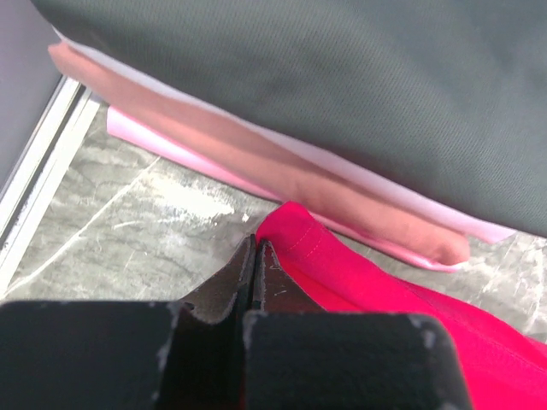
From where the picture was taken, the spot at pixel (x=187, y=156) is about 20.3 cm away.
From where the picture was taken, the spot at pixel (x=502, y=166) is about 13.5 cm away.
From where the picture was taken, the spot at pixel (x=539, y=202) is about 14.3 cm away.
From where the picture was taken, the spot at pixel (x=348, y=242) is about 23.2 cm away.
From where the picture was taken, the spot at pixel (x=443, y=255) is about 20.1 cm away.
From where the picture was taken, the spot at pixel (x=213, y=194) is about 22.1 cm away.
